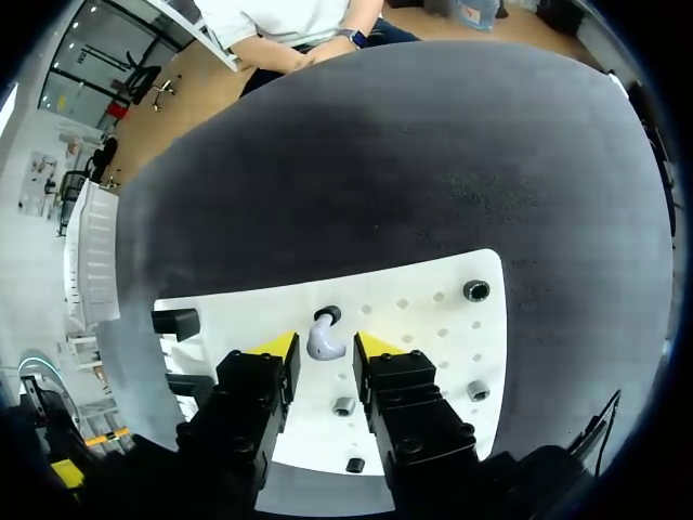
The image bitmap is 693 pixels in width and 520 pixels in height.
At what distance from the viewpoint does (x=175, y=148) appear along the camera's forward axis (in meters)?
0.208

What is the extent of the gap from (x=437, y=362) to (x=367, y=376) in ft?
0.182

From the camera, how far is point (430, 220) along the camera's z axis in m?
0.121

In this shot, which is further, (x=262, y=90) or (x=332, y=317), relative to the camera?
(x=262, y=90)

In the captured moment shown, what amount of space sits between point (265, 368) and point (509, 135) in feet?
0.633

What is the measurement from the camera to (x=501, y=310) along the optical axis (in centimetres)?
9.9

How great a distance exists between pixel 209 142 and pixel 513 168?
25.7cm

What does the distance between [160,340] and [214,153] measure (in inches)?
7.94

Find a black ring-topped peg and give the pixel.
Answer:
(326,314)

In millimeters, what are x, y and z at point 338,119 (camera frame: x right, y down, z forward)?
(3, -94, 143)

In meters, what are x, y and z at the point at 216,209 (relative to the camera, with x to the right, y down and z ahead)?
(-0.098, -0.036, 0.171)

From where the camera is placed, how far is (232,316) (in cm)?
15.0

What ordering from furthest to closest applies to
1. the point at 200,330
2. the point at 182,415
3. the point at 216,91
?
the point at 216,91 → the point at 182,415 → the point at 200,330

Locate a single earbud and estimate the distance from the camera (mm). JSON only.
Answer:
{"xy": [323, 342], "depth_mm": 94}

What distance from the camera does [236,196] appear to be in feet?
0.540

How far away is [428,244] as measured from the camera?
12.1cm

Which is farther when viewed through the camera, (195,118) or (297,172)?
(195,118)

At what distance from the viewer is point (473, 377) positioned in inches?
3.95

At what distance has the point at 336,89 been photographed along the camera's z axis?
14.6 centimetres
